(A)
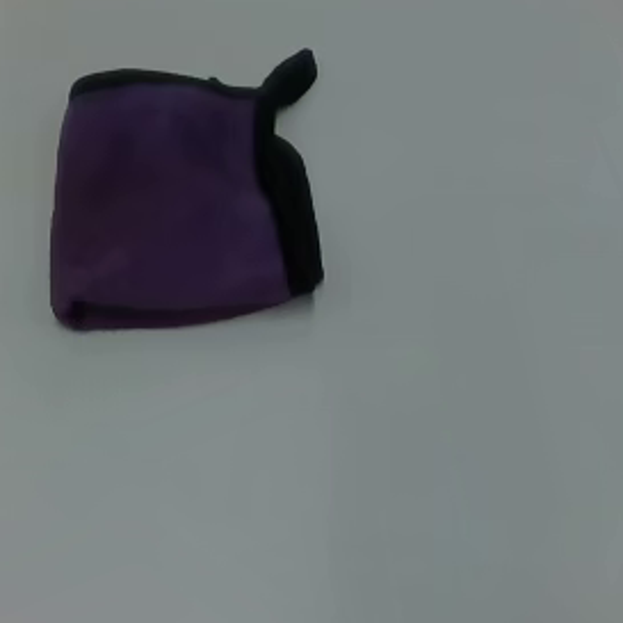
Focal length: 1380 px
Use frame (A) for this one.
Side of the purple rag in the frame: left.
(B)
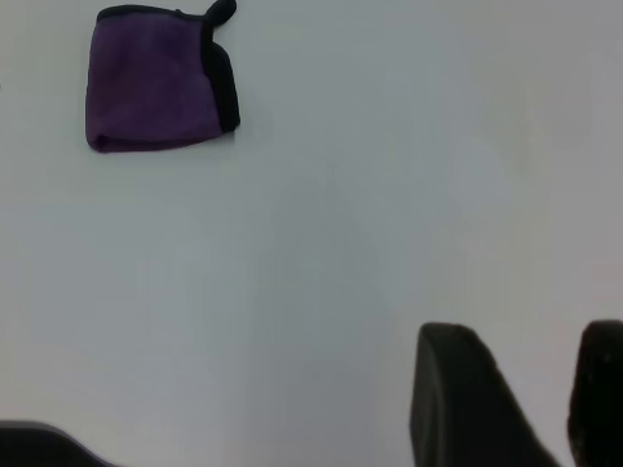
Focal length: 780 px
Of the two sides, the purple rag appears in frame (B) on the left.
